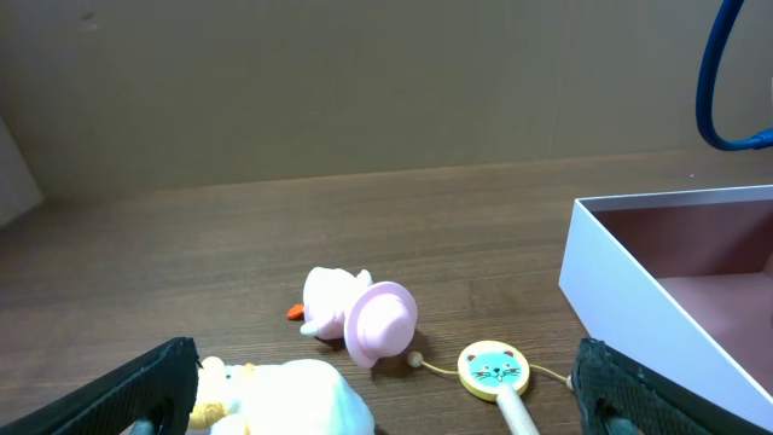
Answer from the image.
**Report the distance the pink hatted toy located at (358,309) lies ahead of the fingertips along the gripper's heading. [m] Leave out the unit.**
0.152

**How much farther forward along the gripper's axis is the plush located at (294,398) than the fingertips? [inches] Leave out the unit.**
3.0

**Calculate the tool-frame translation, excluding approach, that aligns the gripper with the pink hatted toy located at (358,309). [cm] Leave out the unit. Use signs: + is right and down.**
-2.1, 11.0

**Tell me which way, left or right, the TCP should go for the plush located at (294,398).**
left

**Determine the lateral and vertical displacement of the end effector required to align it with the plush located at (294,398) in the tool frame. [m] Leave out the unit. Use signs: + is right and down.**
-0.050, 0.107

